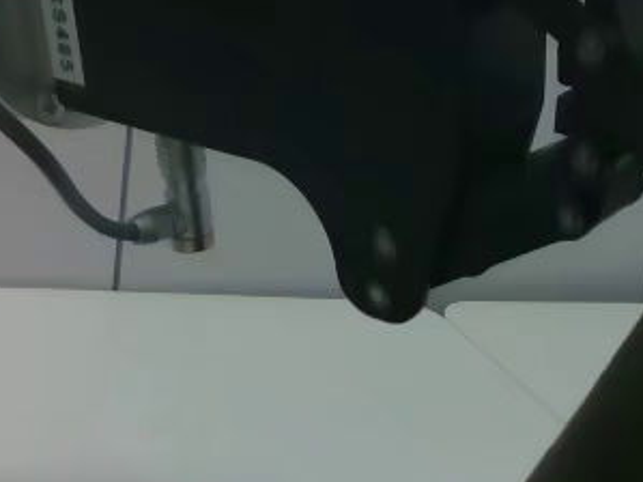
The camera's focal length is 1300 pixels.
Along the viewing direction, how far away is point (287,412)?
around 66.8 cm
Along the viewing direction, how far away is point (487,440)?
around 66.9 cm
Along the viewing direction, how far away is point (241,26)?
around 26.1 cm
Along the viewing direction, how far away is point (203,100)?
around 27.7 cm
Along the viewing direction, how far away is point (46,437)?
around 60.4 cm
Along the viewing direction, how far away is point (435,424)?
around 67.9 cm
